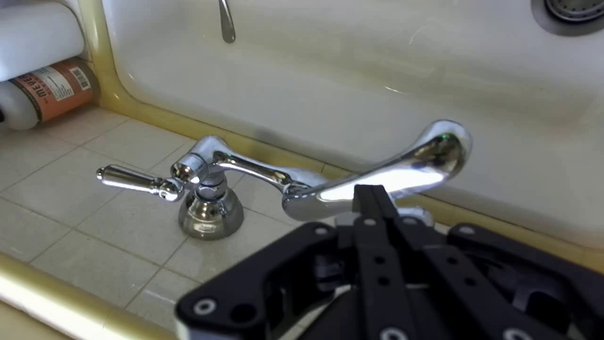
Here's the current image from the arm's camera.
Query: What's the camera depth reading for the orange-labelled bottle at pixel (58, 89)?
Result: 474 millimeters
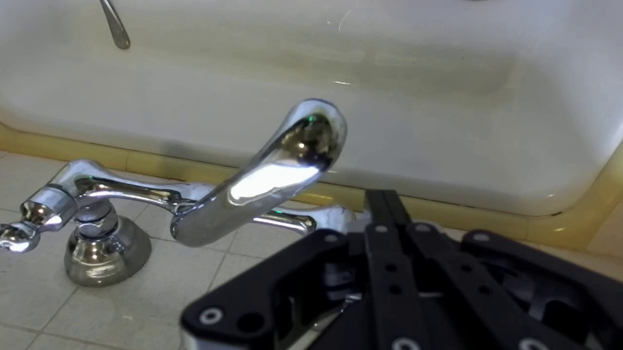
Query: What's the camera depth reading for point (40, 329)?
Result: 286 millimeters
